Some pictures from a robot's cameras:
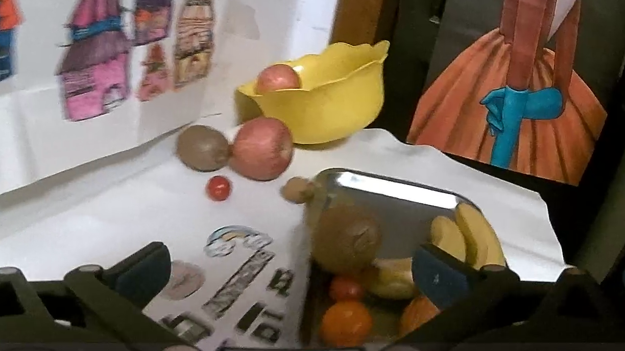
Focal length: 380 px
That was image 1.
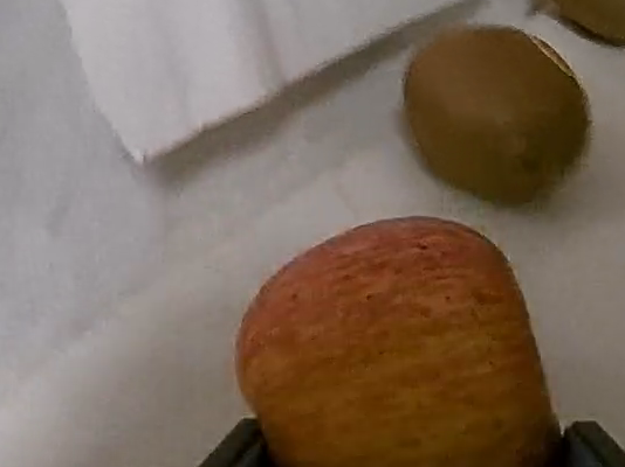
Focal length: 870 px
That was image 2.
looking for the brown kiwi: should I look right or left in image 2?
Right
